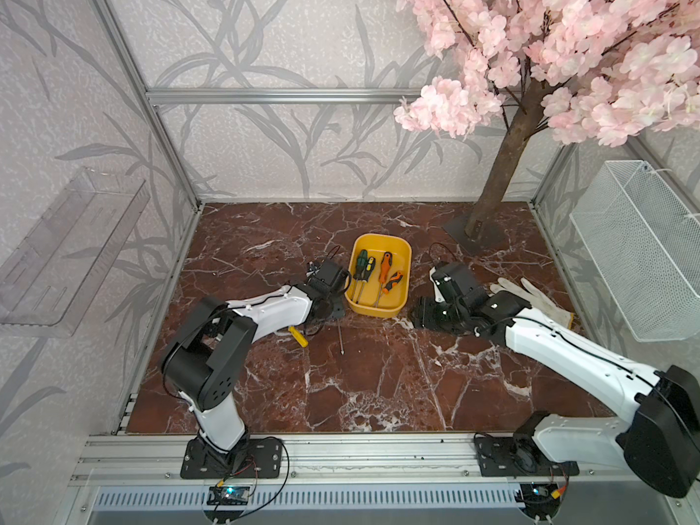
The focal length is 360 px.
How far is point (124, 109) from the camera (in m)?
0.903
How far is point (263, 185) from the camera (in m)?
1.222
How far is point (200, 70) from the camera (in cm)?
92.5
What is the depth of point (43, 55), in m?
0.672
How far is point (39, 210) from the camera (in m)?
0.664
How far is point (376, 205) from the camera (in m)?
1.223
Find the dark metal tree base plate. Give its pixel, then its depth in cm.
(496, 239), 112.6 cm
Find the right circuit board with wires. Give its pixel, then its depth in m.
(542, 500), 0.726 m
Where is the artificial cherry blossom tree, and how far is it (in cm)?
(614, 41), 56.5 cm
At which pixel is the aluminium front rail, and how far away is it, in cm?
(103, 457), 76.3 cm
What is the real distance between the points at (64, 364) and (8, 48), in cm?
58.0
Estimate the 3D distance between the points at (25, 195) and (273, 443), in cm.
66.7
